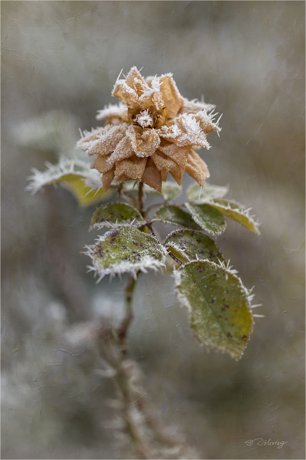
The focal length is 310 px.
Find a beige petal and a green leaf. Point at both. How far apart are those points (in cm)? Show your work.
Beige petal: pixel (184, 132), depth ≈ 13.3 cm
Green leaf: pixel (215, 305), depth ≈ 11.9 cm
Difference across the image ≈ 7.1 cm
Depth difference = 13.3 - 11.9 = 1.4 cm
Distance = sqrt(difference across the image^2 + depth difference^2) = sqrt(7.1^2 + 1.4^2) = 7.2 cm
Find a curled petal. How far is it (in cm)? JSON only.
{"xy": [170, 95], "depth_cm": 14.5}
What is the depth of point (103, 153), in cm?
14.0
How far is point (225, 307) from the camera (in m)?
0.12
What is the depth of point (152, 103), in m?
0.14
